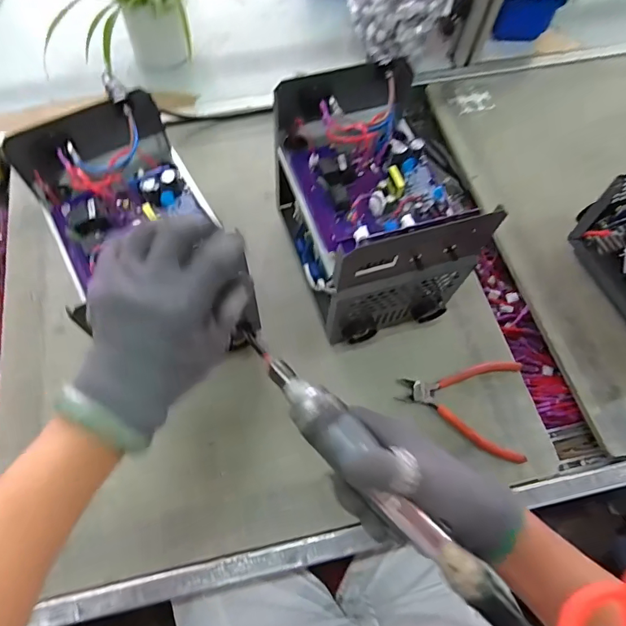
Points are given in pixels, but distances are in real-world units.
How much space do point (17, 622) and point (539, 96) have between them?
3.058 ft

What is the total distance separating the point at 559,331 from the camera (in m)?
0.544

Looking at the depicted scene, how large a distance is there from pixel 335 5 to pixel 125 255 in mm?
777

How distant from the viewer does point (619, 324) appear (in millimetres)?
540

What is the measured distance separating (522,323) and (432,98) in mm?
381

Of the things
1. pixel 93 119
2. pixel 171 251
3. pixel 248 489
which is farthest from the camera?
pixel 248 489

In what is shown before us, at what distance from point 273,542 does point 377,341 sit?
0.803 feet

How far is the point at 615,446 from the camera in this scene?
490mm

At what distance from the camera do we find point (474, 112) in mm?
705

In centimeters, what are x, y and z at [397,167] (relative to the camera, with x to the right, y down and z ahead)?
(8.1, -14.2, 43.6)

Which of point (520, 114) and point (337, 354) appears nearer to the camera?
point (337, 354)

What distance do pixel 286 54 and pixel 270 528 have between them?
75.8 centimetres

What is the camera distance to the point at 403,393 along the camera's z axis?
50.0 cm

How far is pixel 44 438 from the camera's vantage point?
26.4cm

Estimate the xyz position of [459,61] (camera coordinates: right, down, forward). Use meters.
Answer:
(0.236, -0.407, 0.733)

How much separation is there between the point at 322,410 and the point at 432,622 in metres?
0.285

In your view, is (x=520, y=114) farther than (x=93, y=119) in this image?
Yes

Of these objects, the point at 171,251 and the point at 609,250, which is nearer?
the point at 171,251

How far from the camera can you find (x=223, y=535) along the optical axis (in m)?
0.441

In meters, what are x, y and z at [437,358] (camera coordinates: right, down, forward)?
(0.144, 0.053, 0.517)

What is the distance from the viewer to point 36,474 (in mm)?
252

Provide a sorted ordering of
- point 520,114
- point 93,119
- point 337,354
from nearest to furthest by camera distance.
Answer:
point 93,119 < point 337,354 < point 520,114

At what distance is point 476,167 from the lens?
0.638 m
